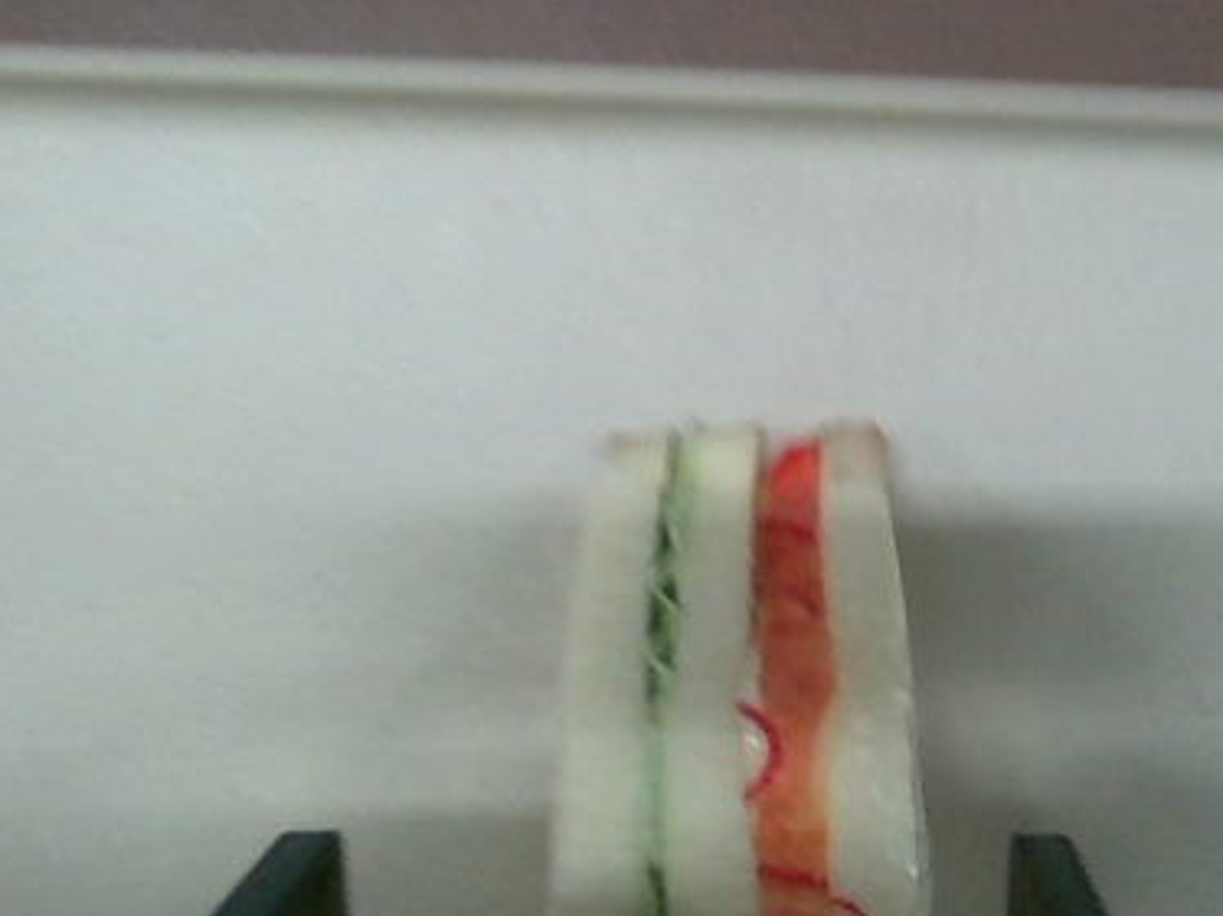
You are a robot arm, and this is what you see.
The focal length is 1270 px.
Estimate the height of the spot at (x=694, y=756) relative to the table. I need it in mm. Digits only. 58
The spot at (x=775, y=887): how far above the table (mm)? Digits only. 67
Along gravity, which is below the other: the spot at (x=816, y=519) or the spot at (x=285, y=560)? spot at (x=285, y=560)
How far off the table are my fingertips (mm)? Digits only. 58
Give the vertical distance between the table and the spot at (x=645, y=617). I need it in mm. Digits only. 43
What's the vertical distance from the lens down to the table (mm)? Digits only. 218
